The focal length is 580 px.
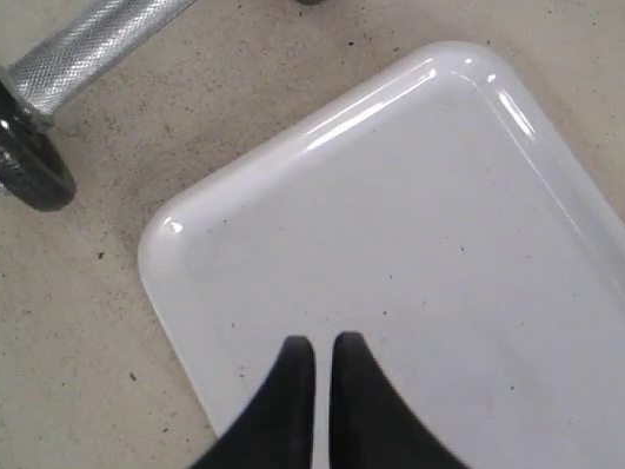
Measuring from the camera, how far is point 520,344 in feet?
0.826

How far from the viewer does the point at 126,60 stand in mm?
301

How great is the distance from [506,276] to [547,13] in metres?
0.126

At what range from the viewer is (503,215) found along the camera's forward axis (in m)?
0.260

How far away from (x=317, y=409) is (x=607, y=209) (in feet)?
0.661

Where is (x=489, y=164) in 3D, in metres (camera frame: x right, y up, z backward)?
(0.081, 0.032, -0.264)

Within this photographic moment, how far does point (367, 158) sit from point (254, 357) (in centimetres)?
10.6

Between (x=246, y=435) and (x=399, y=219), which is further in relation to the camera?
(x=399, y=219)

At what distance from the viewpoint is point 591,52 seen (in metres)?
0.266

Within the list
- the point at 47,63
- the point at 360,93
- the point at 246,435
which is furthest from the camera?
the point at 360,93

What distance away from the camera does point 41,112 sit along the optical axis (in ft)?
0.801

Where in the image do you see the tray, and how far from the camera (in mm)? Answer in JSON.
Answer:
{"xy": [420, 220], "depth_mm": 265}

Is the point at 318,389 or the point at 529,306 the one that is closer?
the point at 318,389

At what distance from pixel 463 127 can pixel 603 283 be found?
0.300 feet

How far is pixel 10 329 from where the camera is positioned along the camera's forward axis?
0.291 m

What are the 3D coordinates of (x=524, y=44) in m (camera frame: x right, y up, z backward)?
(0.100, 0.090, -0.271)

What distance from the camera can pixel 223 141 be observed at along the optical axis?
28.7 cm

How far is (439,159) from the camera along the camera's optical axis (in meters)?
0.268
